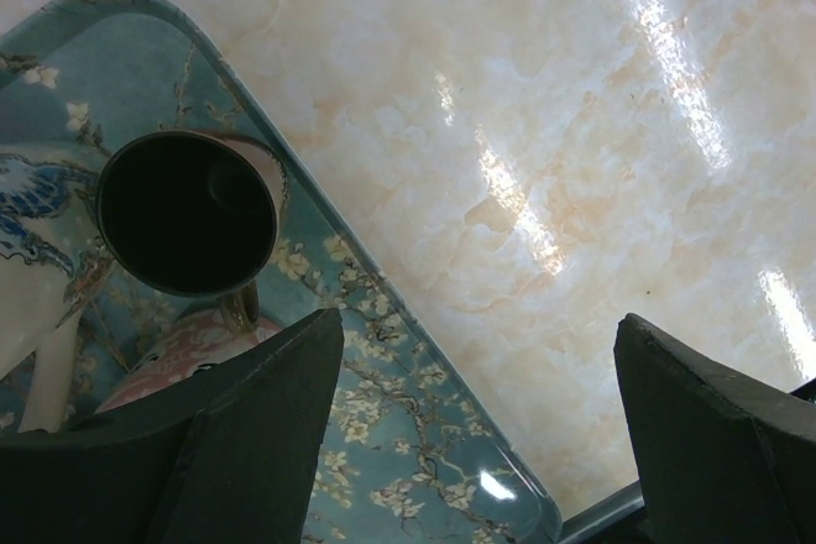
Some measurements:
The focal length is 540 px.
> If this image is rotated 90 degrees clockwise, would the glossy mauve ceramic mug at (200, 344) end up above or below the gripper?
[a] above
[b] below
[a]
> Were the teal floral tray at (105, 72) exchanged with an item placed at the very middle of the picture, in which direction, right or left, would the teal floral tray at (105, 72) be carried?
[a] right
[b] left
[a]
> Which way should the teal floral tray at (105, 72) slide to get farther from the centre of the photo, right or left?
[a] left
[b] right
[a]
